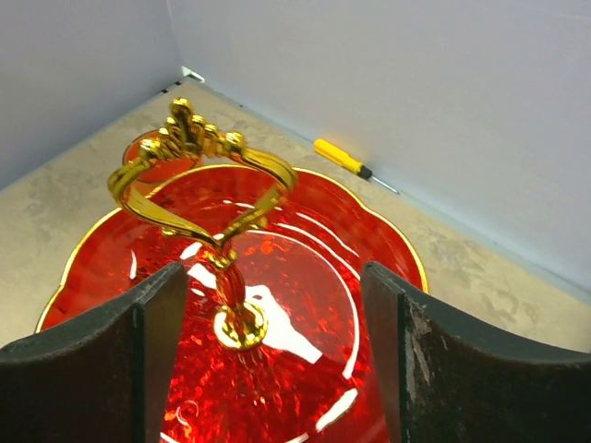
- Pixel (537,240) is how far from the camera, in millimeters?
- Roughly 464 mm
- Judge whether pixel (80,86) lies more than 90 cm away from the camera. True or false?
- False
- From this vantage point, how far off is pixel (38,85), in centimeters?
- Roughly 52.9 cm
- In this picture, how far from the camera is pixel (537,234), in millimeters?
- Roughly 461 mm
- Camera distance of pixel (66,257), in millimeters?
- Roughly 458 mm
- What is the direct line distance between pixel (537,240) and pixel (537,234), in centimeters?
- Roughly 0.8 cm
